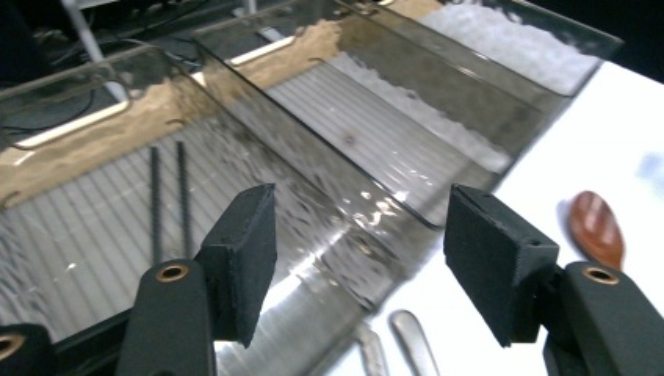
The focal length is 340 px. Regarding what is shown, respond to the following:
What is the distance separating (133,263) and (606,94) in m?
0.53

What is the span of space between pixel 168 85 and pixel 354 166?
190 millimetres

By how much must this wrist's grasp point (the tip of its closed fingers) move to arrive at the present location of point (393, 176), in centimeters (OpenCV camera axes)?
(4.6, -1.8, 19.1)

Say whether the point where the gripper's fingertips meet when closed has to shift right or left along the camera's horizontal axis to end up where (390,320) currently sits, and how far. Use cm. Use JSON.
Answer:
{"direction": "right", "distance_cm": 2.9}

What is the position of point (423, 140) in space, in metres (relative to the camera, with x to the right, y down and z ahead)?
(0.090, -0.047, 0.336)

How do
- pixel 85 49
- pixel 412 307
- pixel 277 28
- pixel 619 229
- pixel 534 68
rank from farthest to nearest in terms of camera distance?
pixel 85 49
pixel 534 68
pixel 277 28
pixel 619 229
pixel 412 307

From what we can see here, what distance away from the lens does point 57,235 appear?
242mm

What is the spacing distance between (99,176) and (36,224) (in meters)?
0.05

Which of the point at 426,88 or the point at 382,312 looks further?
the point at 426,88

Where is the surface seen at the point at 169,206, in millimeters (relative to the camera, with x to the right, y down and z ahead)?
(-127, 14, 264)

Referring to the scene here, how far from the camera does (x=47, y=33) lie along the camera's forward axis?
149.6 centimetres

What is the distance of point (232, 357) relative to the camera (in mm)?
203

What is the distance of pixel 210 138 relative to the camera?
28.8 cm

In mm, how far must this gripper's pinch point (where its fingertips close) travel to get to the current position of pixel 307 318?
136

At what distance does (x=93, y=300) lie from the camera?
21.8 centimetres

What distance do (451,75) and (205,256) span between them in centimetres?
27.9

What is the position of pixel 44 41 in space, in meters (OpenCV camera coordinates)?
(-1.250, -0.637, 1.467)

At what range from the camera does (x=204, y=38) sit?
0.29 m

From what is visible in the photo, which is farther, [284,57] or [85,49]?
[85,49]

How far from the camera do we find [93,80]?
252 millimetres

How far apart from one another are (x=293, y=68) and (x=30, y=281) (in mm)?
297

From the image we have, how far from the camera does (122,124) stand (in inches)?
11.32

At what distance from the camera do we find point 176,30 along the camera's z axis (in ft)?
5.41

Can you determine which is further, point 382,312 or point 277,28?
point 277,28

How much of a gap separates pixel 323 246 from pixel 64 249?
0.18m

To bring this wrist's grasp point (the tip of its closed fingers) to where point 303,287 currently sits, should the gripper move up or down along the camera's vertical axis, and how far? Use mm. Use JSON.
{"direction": "down", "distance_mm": 61}

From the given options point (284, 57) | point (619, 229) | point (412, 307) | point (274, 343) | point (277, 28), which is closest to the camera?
point (274, 343)
